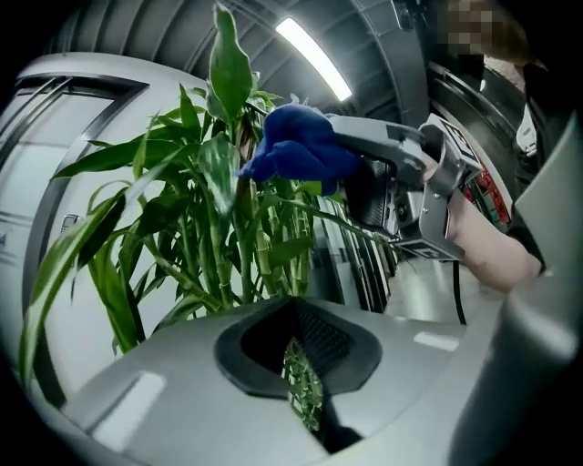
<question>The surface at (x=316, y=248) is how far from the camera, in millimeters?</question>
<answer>1356 mm.</answer>
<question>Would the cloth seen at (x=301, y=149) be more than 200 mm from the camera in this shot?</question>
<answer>No.</answer>
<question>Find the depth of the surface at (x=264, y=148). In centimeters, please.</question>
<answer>12 cm.</answer>
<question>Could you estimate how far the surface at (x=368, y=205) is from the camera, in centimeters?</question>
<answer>15 cm.</answer>
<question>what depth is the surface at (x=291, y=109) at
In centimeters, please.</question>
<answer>10 cm.</answer>
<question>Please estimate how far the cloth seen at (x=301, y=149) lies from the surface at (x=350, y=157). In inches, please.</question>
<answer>2 in.</answer>
